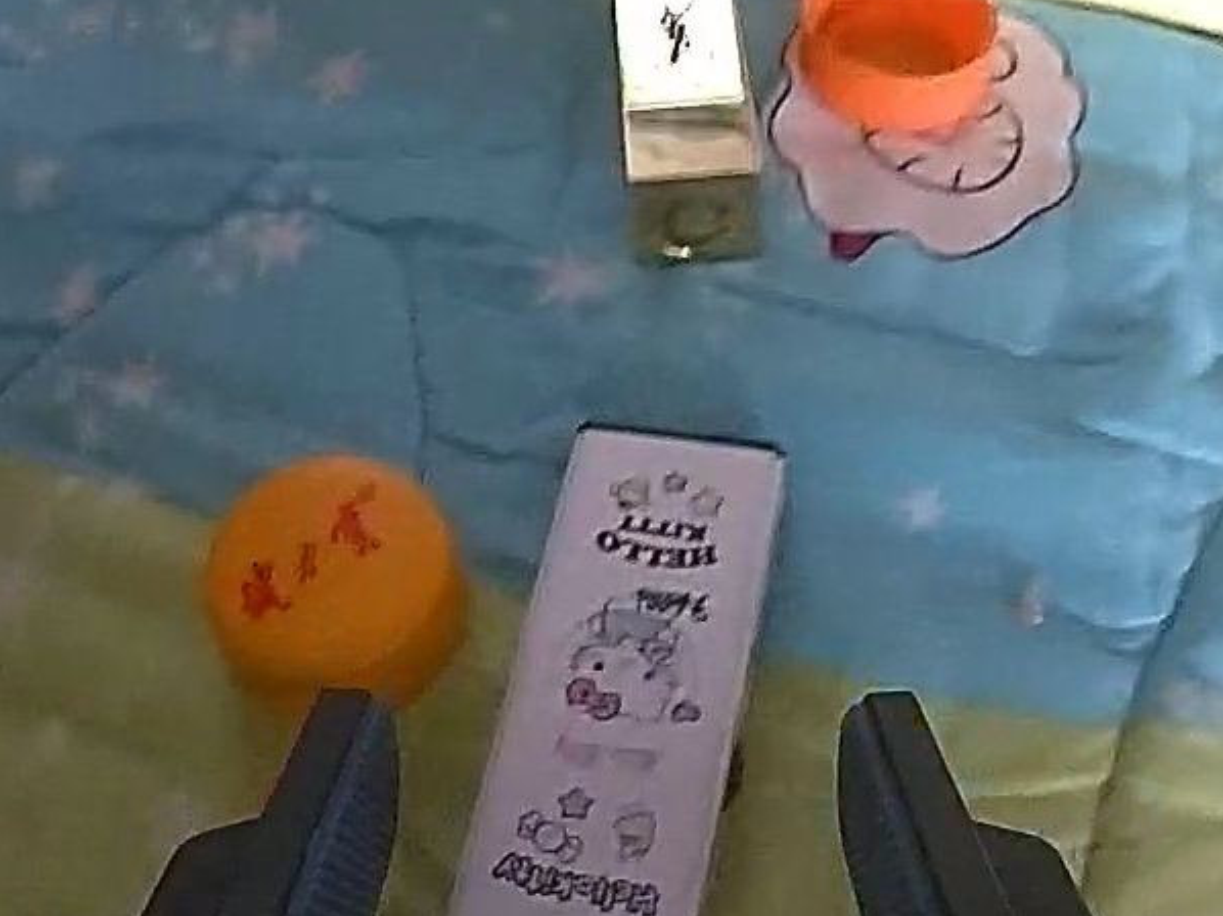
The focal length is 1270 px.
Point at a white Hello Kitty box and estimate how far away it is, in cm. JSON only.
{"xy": [600, 798], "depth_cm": 12.3}
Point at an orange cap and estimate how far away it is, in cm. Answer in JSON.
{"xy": [894, 46], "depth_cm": 18.4}
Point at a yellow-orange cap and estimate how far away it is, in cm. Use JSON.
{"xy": [340, 581], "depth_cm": 13.7}
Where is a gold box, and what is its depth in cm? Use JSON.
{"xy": [684, 88], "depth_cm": 17.0}
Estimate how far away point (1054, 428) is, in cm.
15.3
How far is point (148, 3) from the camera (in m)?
0.21
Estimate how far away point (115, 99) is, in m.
0.20
